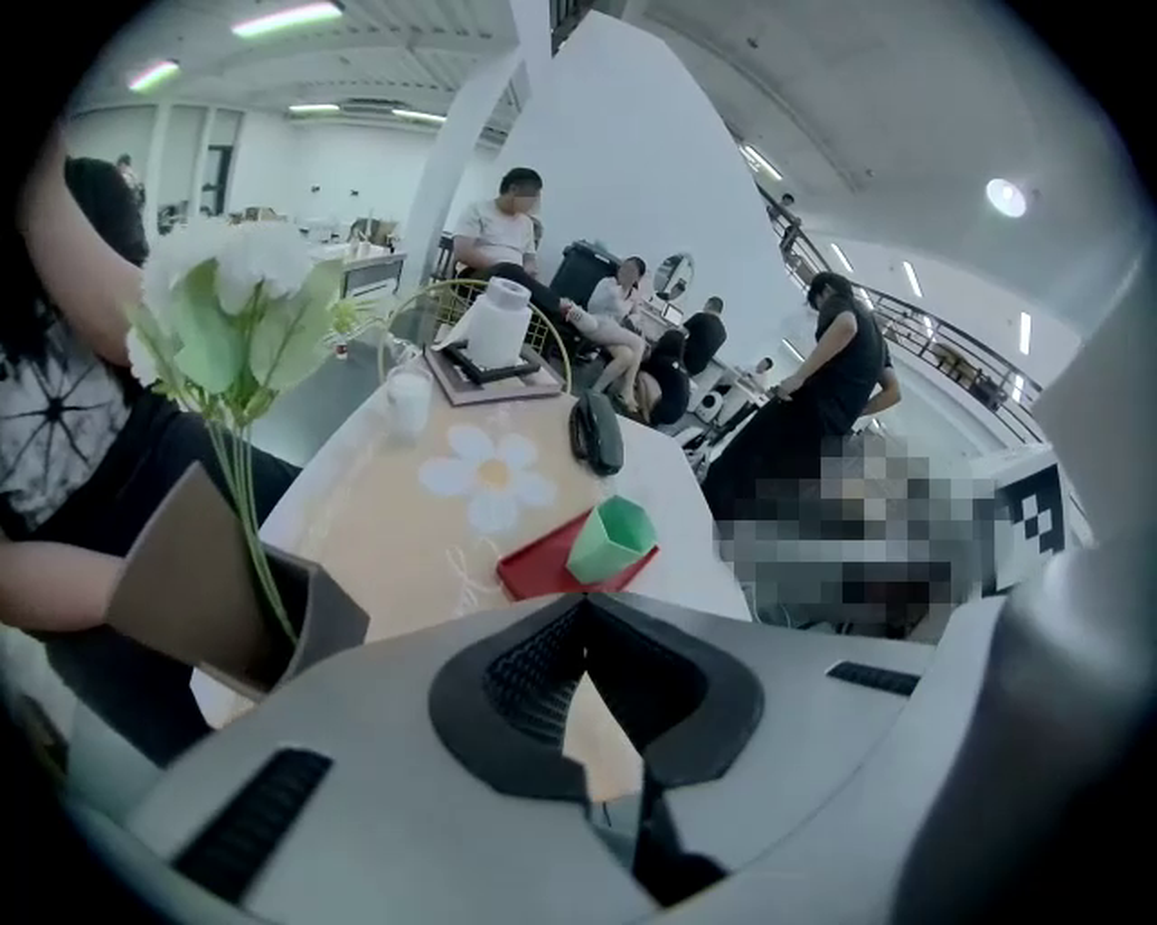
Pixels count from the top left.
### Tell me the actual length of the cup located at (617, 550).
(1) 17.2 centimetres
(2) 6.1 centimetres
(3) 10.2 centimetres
(3) 10.2 centimetres

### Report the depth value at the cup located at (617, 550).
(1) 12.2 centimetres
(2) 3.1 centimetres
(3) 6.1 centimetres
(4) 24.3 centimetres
(4) 24.3 centimetres

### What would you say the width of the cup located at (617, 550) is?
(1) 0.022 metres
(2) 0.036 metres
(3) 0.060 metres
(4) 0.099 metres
(3) 0.060 metres

